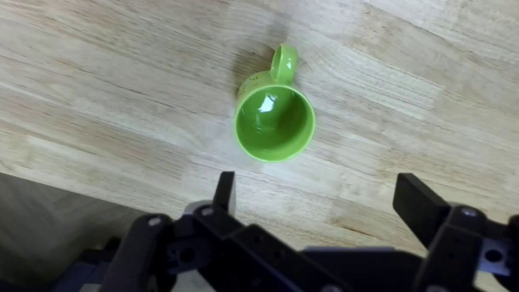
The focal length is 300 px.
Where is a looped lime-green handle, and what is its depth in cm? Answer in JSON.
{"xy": [285, 55], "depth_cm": 30.2}
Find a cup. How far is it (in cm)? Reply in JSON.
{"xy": [274, 116], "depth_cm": 39.3}
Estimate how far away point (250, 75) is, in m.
0.38
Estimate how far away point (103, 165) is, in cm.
41.9
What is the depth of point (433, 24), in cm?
36.8
